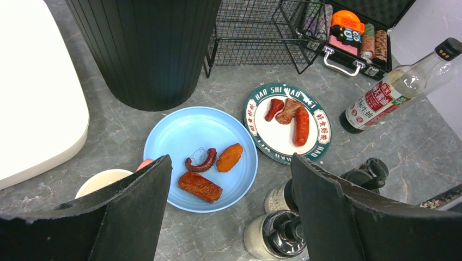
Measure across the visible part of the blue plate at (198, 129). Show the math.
Physical size ≈ 19.6 cm
Opposite edges: (177, 111), (229, 206)
Size in the image = √((229 - 177)² + (206 - 111)²) = 108 px
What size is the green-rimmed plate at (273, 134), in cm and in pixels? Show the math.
Physical size ≈ 19.8 cm
Opposite edges: (252, 93), (323, 155)
Size in the image = √((323 - 252)² + (155 - 93)²) = 94 px
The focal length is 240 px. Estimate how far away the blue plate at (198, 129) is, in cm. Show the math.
Distance = focal length × physical size / size in the image = 240 × 19.6 / 108 = 43.6 cm
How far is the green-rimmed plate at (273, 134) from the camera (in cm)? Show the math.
Distance = focal length × physical size / size in the image = 240 × 19.8 / 94 = 50.6 cm
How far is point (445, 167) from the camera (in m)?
0.584
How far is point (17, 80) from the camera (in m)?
0.414
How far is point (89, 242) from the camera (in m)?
0.063
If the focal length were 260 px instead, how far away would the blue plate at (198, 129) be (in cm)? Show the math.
Distance = focal length × physical size / size in the image = 260 × 19.6 / 108 = 47.2 cm
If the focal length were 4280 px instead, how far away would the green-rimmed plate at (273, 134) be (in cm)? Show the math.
Distance = focal length × physical size / size in the image = 4280 × 19.8 / 94 = 901.5 cm
